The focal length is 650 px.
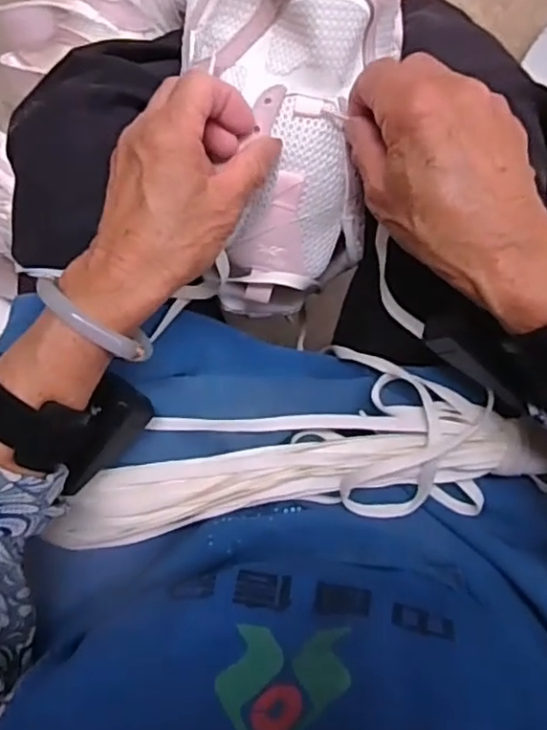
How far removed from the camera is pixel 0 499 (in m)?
0.29

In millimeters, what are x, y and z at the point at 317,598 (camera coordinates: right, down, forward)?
(22, 121, 342)

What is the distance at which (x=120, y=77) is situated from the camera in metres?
0.39

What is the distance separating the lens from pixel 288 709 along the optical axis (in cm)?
29.1

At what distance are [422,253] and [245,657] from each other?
21.1 centimetres

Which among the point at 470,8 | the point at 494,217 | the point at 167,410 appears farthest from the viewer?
the point at 470,8

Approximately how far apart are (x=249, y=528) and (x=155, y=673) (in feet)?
0.34

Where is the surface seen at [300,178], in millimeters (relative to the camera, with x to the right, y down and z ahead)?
(15, -104, 362)

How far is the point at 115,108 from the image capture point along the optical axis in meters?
0.38

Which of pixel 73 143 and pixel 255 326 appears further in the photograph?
pixel 255 326

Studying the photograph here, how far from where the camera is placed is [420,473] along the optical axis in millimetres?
383

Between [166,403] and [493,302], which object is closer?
[493,302]

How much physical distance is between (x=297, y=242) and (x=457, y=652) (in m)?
0.23

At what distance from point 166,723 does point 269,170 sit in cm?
28.2

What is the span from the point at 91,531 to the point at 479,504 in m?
0.23

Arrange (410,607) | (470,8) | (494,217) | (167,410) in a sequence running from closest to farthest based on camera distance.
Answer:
1. (494,217)
2. (410,607)
3. (167,410)
4. (470,8)

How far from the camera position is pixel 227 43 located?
0.36m

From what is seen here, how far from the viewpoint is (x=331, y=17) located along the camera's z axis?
32.7 cm

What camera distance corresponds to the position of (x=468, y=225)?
28.5 cm

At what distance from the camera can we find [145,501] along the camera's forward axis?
0.39 meters

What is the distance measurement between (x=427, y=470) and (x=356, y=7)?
252 mm

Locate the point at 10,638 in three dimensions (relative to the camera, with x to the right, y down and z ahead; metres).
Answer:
(-0.143, 0.149, 0.346)
